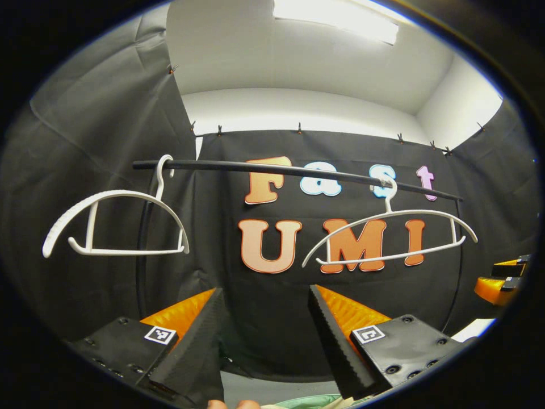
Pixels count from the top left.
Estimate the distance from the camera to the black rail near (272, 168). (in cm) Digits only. 31.7
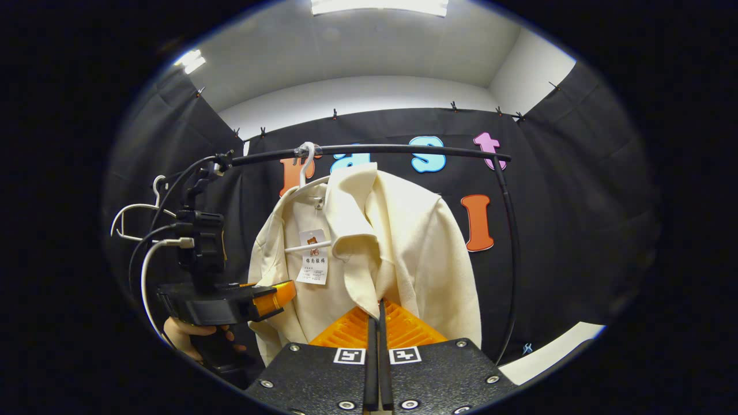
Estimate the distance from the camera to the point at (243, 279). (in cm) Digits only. 82.7
